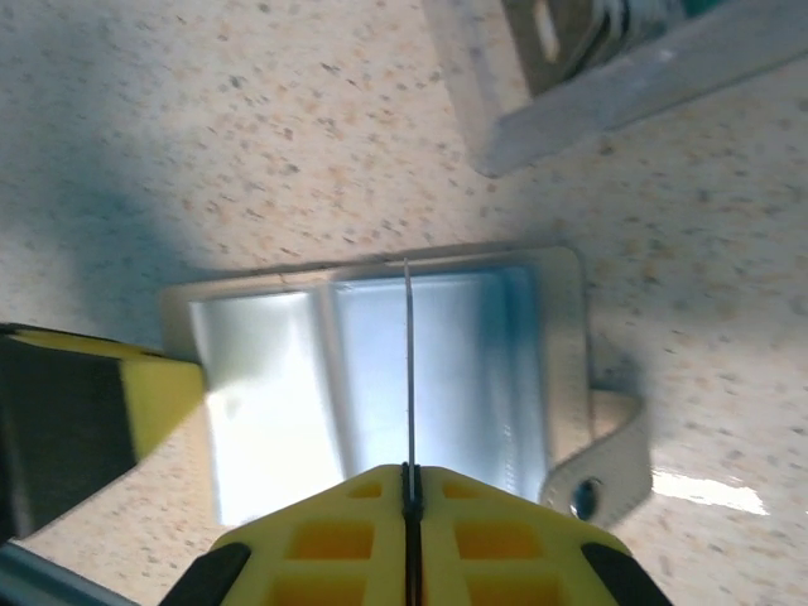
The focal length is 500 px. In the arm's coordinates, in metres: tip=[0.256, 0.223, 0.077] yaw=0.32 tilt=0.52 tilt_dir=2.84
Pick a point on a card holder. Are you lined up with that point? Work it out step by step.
Card holder: pixel (486, 366)
Going straight down, the gripper lands at: (504, 385)
Offset right in the image ≈ -0.006 m
Offset up in the image ≈ 0.006 m
Image right, in the arm's axes = (cos(yaw), sin(yaw)) = (cos(0.32), sin(0.32)) = (0.949, 0.315)
Image up, in the arm's axes = (-sin(yaw), cos(yaw)) = (-0.315, 0.949)
Move = offset right × image right + offset up × image up = -0.006 × (0.949, 0.315) + 0.006 × (-0.315, 0.949) = (-0.008, 0.004) m
Goal = tip + move = (0.256, 0.223) + (-0.008, 0.004) = (0.248, 0.227) m
Length of the move = √((-0.008)² + 0.004²) = 0.009 m
Lined up (within 0.02 m)? 0.009 < 0.02, so yes
